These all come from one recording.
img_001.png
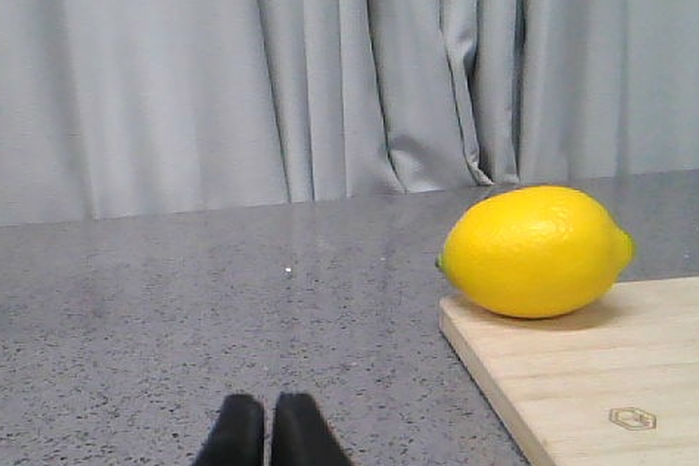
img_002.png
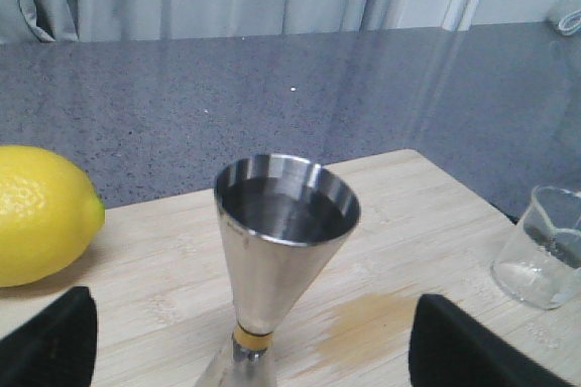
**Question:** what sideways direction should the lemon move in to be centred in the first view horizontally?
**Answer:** left

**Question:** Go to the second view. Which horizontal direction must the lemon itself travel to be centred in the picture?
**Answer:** right

